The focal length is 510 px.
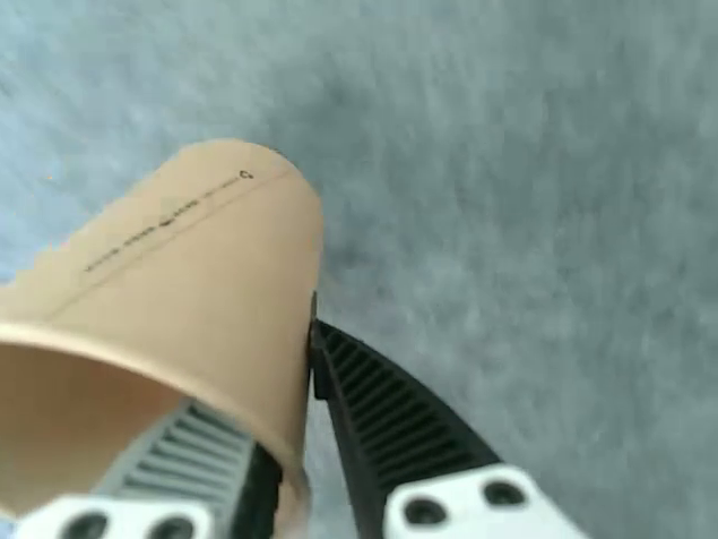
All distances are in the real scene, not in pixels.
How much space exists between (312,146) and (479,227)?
0.071m

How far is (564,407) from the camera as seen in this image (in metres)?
0.208

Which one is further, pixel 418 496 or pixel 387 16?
pixel 387 16

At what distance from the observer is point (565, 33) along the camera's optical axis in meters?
0.192

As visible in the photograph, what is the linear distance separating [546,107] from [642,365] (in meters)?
0.110

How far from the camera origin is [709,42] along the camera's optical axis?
0.631ft

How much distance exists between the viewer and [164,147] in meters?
0.196

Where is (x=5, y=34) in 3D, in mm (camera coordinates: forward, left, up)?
(192, 134, 89)

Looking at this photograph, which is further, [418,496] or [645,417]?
[645,417]

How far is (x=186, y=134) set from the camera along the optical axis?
19.4 centimetres

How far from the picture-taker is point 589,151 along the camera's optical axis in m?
0.197

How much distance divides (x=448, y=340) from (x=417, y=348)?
12 mm

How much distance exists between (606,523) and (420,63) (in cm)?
19.7

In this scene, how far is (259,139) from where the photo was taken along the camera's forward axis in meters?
0.193

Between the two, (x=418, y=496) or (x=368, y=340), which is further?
(x=368, y=340)

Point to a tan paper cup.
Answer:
(191, 292)

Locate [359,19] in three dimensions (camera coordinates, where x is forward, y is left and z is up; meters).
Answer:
(0.191, 0.000, 0.092)

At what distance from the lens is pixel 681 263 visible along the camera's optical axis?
202 mm
